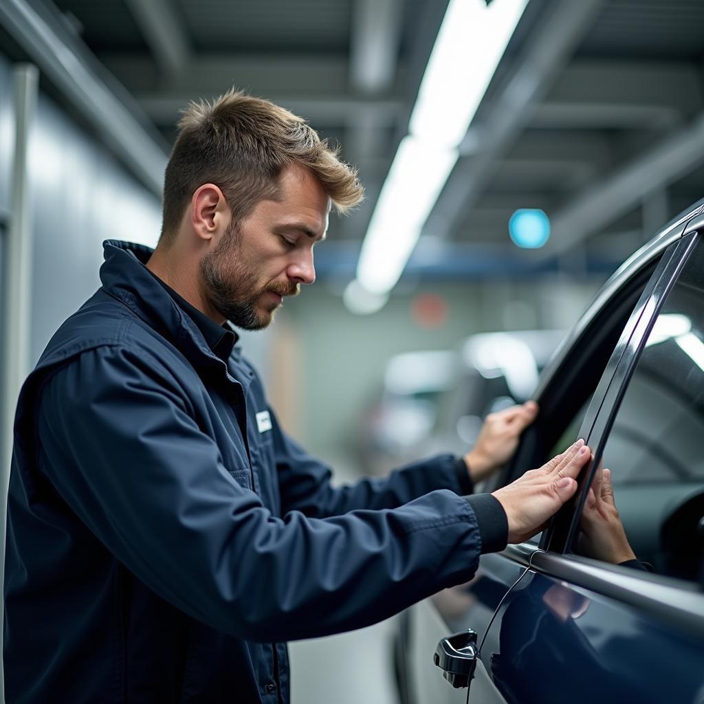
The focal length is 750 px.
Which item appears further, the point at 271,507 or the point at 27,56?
the point at 27,56

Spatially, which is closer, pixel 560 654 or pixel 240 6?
pixel 560 654

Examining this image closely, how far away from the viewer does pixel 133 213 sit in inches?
163

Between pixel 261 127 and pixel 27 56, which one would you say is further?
pixel 27 56

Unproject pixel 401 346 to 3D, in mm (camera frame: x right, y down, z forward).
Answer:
(1044, -124, 15891)

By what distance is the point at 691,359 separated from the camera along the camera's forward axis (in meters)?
1.27

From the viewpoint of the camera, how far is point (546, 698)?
1003mm

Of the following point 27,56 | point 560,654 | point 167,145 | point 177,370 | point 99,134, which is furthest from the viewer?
point 167,145

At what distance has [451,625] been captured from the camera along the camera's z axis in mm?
1565

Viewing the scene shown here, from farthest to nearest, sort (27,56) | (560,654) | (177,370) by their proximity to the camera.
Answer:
(27,56), (177,370), (560,654)

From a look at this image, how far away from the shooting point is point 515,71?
3.97 meters

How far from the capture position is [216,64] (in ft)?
15.6

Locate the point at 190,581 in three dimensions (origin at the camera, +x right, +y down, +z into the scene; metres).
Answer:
(-0.23, 0.32, 1.06)

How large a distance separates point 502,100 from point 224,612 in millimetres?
3739

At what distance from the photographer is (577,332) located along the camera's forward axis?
1666 mm

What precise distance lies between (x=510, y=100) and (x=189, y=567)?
12.2ft

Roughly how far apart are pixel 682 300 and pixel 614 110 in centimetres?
450

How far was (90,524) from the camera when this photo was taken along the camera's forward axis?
3.79ft

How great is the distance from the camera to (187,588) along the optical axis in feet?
3.50

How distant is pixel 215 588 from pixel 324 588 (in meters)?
0.15

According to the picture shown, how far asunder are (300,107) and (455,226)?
5271 millimetres

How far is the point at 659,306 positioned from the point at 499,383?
127 inches

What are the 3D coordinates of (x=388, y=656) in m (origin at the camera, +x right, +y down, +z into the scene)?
(0.20, 1.62, 3.99)
